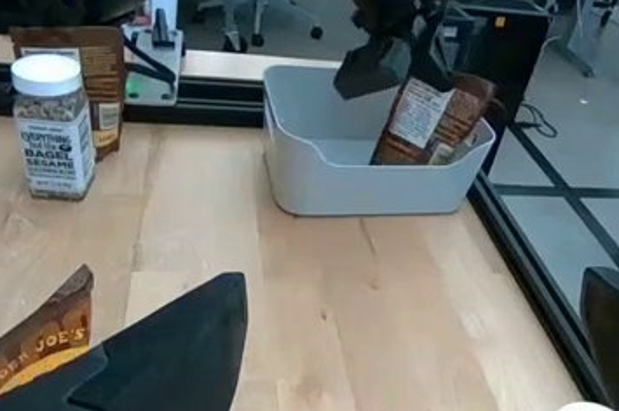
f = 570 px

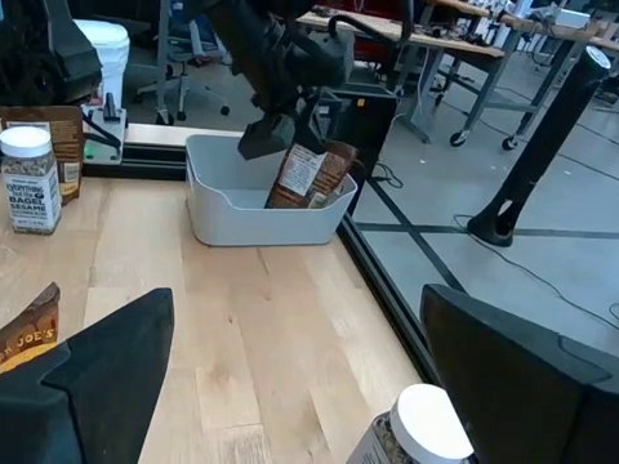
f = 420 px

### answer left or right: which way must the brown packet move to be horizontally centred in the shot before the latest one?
right

